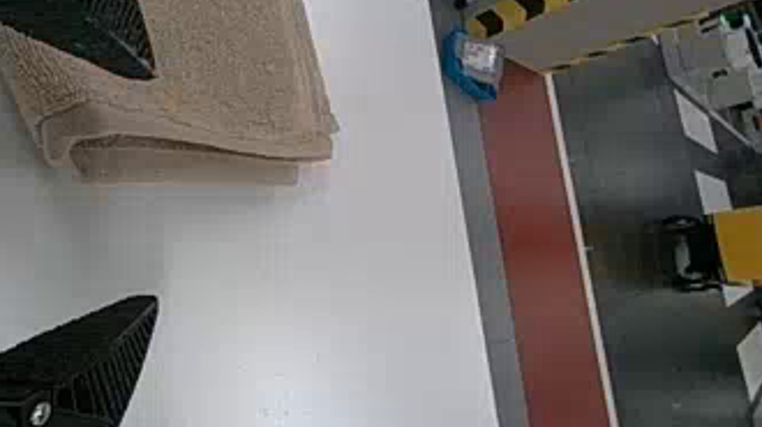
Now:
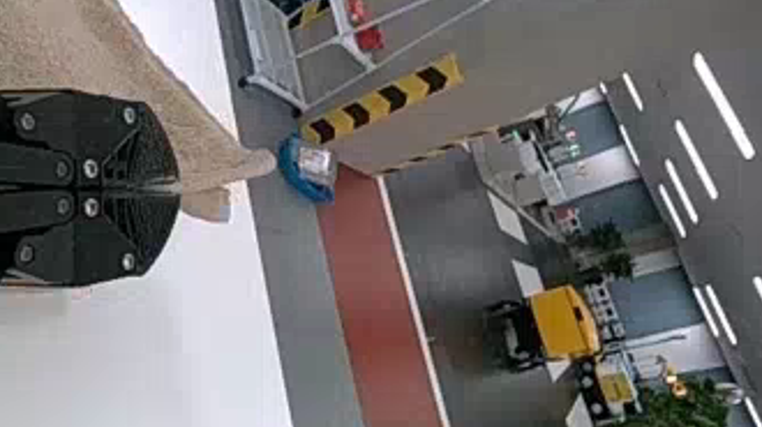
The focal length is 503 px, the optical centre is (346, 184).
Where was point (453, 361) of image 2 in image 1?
[611, 274]
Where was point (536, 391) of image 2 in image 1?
[705, 314]
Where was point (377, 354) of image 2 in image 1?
[531, 258]
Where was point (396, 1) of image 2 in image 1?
out of view
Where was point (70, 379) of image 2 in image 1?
[305, 283]
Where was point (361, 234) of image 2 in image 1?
[523, 136]
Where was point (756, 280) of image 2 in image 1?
out of view
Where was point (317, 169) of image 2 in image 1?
[481, 66]
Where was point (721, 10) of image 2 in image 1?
out of view
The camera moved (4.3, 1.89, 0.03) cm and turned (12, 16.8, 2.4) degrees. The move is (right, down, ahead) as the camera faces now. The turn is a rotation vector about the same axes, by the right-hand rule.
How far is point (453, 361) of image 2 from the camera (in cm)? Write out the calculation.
In image 1: (611, 274)
Lens distortion: small
With the camera's turn undone = (611, 274) rotated by (-12, -16.8, -2.4) degrees = (458, 366)
Parallax in x = 458 - 453 = 5 px, too small to triangulate
Depth by eye ~ 318.8 cm
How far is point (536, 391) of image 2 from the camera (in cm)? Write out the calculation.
In image 1: (705, 314)
Lens distortion: small
With the camera's turn undone = (705, 314) rotated by (-12, -16.8, -2.4) degrees = (539, 394)
Parallax in x = 539 - 536 = 3 px, too small to triangulate
Depth by eye ~ 499.6 cm
